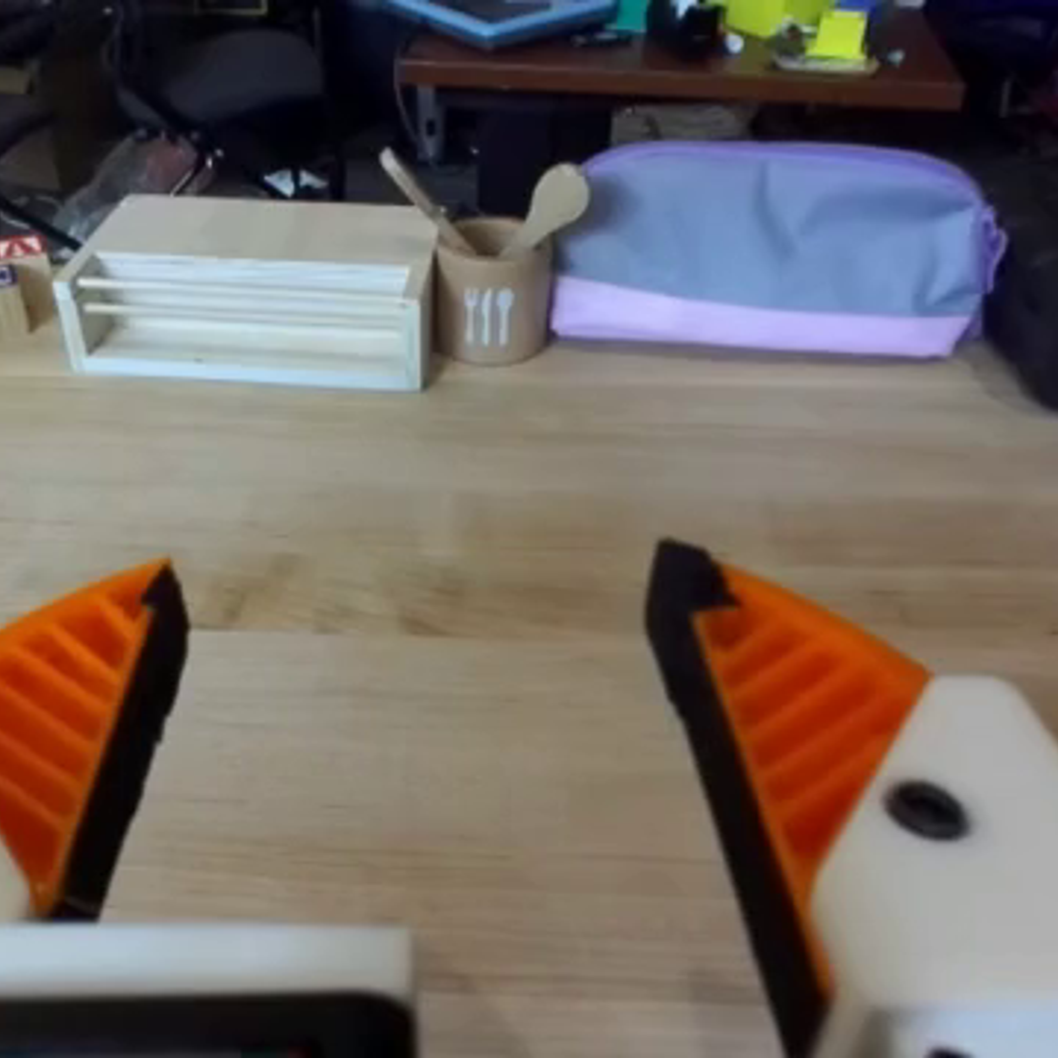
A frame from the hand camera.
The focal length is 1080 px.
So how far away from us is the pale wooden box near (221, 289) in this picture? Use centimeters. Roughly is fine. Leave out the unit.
56
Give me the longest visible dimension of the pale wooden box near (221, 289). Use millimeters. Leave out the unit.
191
